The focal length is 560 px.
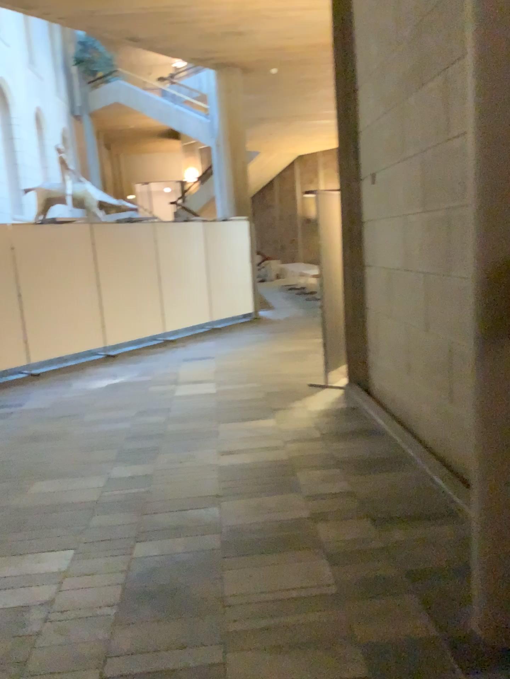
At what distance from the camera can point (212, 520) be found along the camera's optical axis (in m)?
3.11

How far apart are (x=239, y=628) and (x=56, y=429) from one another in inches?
122

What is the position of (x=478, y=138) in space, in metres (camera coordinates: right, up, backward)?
(0.71, 0.61, -1.76)

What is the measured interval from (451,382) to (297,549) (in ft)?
4.61

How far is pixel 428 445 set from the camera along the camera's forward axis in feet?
12.6

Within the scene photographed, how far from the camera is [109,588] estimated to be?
254 centimetres

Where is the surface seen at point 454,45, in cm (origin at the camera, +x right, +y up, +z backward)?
(108, 154, -301)

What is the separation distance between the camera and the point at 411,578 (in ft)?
8.05

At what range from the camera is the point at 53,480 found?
3.79 metres

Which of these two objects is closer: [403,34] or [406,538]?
[406,538]

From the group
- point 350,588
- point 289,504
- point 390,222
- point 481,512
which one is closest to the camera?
point 481,512

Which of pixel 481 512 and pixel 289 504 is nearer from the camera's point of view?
pixel 481 512

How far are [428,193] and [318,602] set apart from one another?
247 cm

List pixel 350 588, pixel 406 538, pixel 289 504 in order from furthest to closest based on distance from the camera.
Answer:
pixel 289 504 → pixel 406 538 → pixel 350 588

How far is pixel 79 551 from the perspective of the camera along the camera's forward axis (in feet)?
9.43

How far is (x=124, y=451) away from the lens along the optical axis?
4230mm

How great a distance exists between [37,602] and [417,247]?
304 centimetres

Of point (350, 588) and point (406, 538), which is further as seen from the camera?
point (406, 538)

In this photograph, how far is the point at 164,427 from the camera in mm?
4715

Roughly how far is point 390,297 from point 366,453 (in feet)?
4.31

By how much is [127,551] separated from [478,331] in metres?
2.03

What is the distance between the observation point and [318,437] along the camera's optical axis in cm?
425

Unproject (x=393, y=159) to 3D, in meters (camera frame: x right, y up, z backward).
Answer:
(1.03, 1.28, -4.13)
